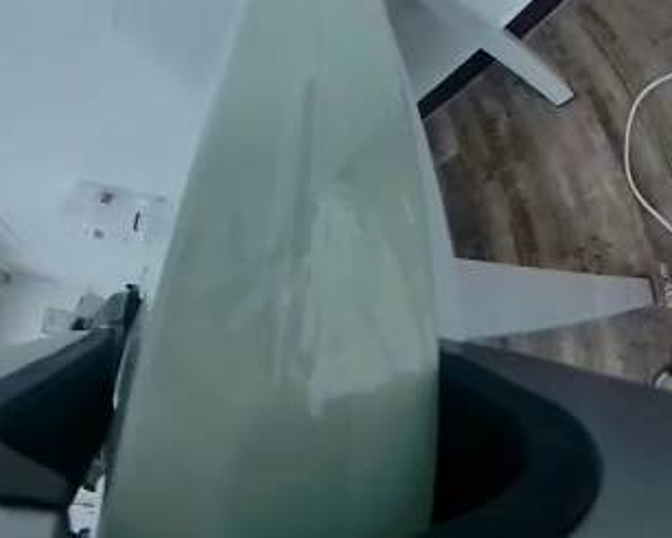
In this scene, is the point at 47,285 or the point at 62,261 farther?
the point at 47,285

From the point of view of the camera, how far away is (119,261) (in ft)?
9.587

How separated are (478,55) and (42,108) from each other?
1530 millimetres

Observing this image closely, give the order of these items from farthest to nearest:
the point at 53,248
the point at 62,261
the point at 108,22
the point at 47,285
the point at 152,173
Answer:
the point at 47,285 → the point at 62,261 → the point at 53,248 → the point at 152,173 → the point at 108,22

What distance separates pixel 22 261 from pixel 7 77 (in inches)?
152.97

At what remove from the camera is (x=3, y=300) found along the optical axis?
3.965 metres

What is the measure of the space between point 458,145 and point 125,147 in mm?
1265

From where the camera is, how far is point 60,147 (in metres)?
1.033

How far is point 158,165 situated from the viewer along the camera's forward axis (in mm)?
1266

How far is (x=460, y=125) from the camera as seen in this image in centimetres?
100.9

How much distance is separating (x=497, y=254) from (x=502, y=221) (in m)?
0.087

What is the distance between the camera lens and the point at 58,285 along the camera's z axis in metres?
4.491

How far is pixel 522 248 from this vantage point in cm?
85.7

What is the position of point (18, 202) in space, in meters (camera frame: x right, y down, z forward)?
(-2.072, -0.310, 1.530)

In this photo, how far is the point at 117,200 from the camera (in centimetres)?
148.1

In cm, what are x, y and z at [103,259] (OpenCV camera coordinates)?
(-229.8, 2.0, 284.9)

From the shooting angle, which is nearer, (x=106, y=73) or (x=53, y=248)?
(x=106, y=73)
